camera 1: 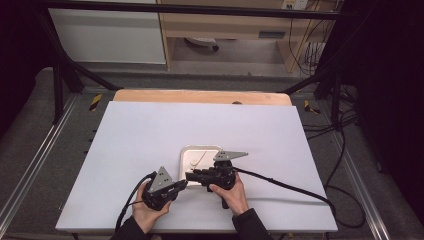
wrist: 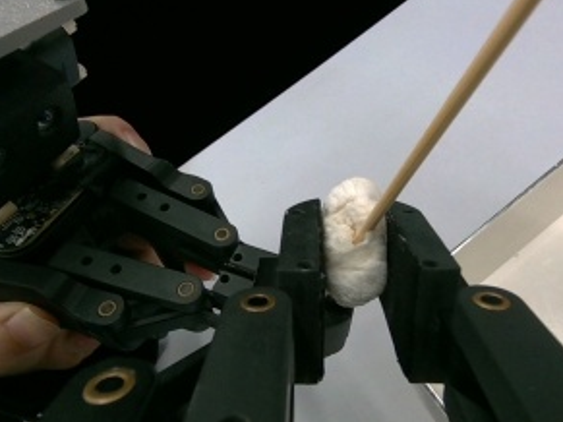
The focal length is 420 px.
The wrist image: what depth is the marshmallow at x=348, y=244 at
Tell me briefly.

Approximately 3.4 in.

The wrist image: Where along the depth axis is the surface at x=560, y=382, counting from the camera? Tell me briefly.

It's roughly 1.8 in from the lens.

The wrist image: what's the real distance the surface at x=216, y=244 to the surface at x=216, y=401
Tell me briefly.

Around 3.6 in, point to point.

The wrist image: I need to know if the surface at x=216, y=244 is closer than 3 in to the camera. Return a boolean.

False

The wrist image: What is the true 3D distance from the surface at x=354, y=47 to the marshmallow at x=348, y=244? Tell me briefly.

About 15.8 in.

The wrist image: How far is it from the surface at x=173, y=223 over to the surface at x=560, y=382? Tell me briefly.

My estimate is 4.6 in.

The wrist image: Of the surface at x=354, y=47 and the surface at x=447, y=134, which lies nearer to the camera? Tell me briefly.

The surface at x=447, y=134 is nearer the lens.

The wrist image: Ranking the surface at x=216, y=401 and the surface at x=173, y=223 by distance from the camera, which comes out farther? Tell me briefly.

It would be the surface at x=173, y=223.

